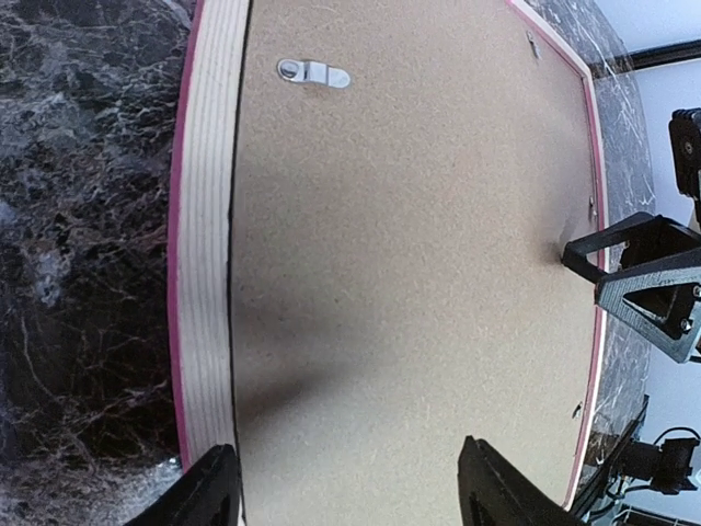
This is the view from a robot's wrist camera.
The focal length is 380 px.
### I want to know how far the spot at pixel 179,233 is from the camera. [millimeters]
Around 98 millimeters

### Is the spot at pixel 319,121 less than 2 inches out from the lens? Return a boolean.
False

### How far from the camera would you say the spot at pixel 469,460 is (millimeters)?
Around 85 millimeters

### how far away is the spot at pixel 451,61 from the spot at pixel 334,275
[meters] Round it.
Around 0.12 meters

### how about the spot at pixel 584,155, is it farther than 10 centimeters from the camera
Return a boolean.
True

